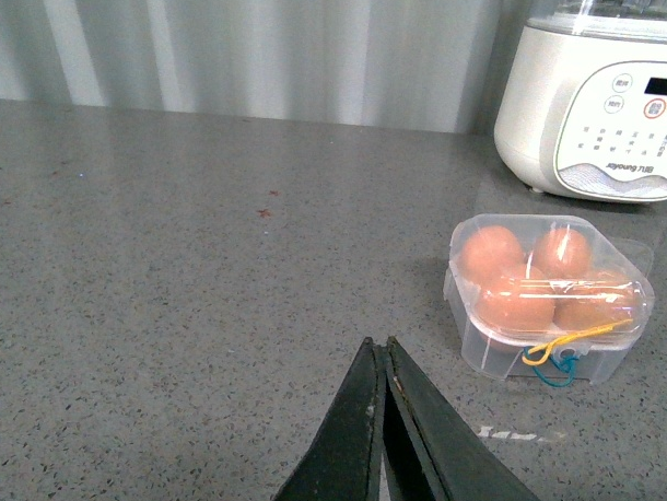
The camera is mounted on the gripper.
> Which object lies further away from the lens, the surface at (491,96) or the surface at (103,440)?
the surface at (491,96)
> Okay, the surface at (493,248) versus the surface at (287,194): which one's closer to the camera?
the surface at (493,248)
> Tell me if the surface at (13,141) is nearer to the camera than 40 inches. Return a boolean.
true
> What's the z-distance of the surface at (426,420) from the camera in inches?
2.8 inches
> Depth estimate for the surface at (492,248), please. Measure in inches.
10.5 inches
